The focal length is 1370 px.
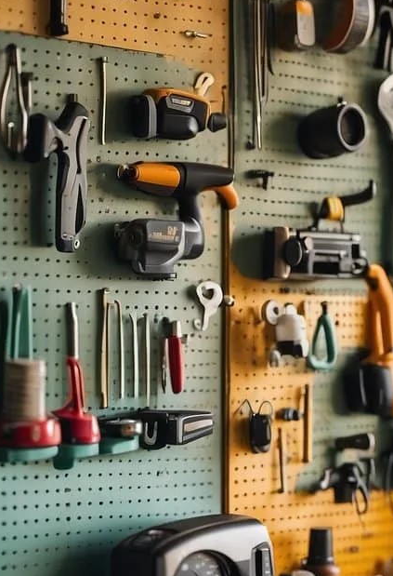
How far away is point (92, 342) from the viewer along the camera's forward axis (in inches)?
92.1

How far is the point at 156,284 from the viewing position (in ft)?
7.99

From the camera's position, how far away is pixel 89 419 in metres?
2.21

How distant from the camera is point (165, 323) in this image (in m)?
2.44

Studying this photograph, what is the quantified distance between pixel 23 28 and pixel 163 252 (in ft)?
1.46

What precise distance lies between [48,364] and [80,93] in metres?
0.46

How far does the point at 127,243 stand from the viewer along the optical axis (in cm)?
235

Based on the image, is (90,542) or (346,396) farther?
(346,396)

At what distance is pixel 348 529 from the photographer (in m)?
2.77

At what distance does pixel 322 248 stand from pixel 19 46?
74 centimetres

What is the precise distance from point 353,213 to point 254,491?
61cm

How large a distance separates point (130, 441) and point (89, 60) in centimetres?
65

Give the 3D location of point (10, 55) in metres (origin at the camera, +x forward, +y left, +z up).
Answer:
(2.23, 0.30, 0.38)

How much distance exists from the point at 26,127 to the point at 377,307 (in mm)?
904

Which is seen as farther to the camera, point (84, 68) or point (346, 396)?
point (346, 396)

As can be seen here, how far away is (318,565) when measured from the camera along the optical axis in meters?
2.61

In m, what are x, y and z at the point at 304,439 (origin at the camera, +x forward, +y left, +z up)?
(2.68, -0.21, -0.30)

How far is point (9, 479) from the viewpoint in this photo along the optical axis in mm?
2207

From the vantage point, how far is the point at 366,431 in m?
2.80

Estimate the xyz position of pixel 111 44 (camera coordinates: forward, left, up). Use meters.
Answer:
(2.38, 0.15, 0.42)
